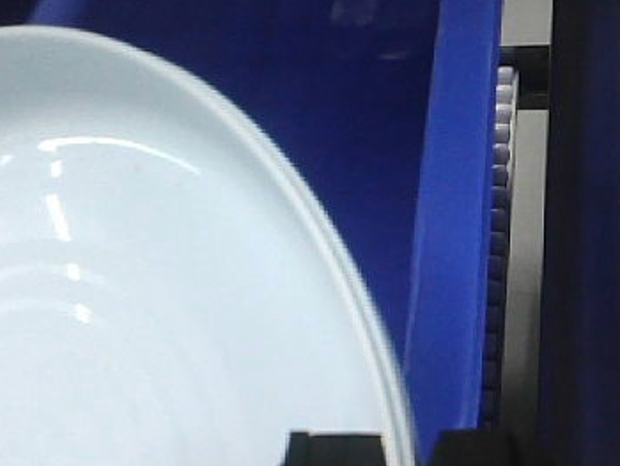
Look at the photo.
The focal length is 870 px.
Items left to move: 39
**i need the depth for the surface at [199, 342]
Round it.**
16 centimeters

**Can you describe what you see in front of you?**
A large, glossy white plate or shallow dish fills the left side of my view, with light reflecting off it, inside a blue bin. To the right of the bin's edge there is a row of small, pale, ridged pieces beside a grey strip, and a dark blue area beyond. Two dark fingertips show at the bottom.

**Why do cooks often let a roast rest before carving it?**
Resting helps the meat hold on to its juices when it is cut.

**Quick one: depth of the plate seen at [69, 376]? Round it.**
17 centimeters

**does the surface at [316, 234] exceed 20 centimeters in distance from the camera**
Nope

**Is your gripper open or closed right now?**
It is at least partly open, with a gap between the two dark fingertips.

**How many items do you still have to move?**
39 items

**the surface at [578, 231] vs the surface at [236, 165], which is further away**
The surface at [578, 231]

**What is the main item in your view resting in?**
It is in a blue bin or tray with a raised edge.

